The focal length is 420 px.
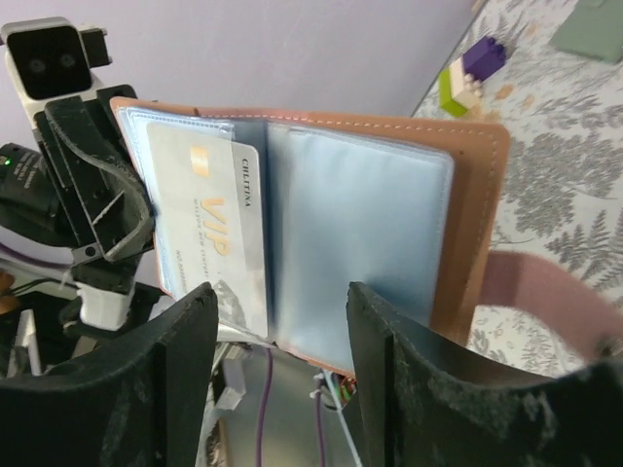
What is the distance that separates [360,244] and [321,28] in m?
0.624

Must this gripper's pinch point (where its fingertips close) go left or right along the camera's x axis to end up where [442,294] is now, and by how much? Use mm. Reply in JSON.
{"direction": "right", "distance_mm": 49}

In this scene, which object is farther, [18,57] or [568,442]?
[18,57]

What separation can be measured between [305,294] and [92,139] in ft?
0.517

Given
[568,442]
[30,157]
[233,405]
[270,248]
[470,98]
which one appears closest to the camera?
[568,442]

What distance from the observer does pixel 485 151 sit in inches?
4.25

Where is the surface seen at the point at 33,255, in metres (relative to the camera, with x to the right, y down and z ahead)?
(-0.485, 0.038, 0.697)

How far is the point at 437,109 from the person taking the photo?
0.619 m

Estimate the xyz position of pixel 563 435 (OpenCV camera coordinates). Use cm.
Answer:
(2.3, 1.9, 4.0)

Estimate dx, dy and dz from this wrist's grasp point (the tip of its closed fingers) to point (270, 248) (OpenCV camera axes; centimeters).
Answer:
(-0.4, -1.5, 0.2)

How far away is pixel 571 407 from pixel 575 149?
44.0 centimetres

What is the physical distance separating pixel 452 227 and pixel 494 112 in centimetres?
46.1

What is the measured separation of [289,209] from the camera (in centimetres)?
13.9

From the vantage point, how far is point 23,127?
615 millimetres

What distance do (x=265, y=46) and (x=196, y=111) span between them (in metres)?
0.570

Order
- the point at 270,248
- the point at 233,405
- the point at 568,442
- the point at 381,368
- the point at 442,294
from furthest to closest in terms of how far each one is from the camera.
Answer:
the point at 233,405
the point at 270,248
the point at 442,294
the point at 381,368
the point at 568,442

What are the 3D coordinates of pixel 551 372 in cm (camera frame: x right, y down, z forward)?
(19.2, 11.1, 34.7)

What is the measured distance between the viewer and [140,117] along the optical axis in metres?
0.156

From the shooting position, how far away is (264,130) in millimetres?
132

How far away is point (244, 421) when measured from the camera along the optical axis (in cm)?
74.9

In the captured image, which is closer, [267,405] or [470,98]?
[470,98]

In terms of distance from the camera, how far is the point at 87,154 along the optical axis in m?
0.215

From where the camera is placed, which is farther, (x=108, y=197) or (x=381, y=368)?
(x=108, y=197)

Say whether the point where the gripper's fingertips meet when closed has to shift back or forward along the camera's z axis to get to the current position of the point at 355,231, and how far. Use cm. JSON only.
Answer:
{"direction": "back", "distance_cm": 1.9}

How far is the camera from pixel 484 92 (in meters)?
0.546

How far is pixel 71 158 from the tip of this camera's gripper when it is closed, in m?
0.169
